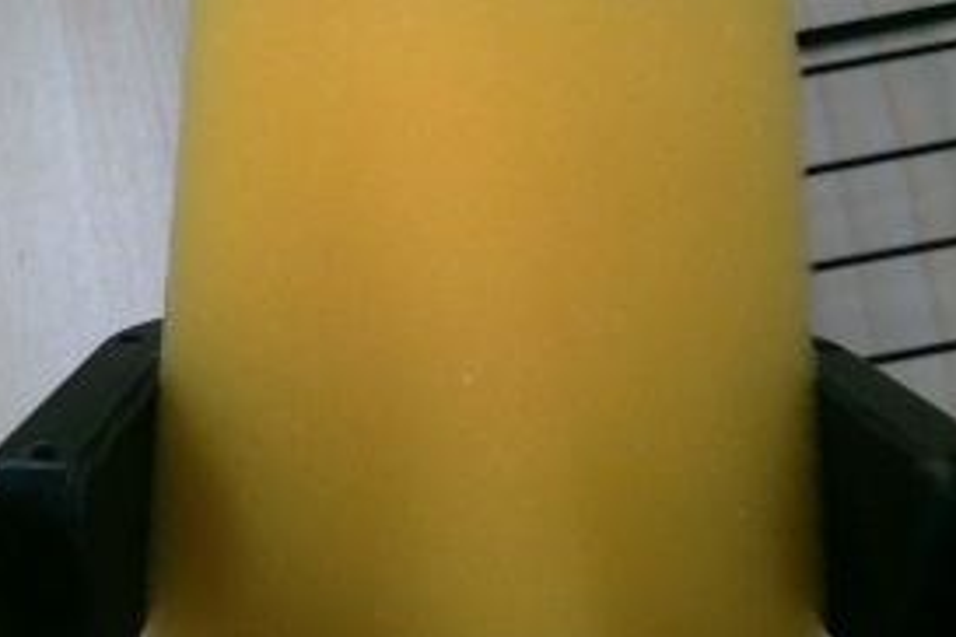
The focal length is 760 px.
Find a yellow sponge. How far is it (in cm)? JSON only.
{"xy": [485, 456], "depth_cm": 7.6}
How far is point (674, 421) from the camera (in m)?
0.077
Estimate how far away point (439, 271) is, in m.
0.077
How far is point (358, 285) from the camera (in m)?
0.077
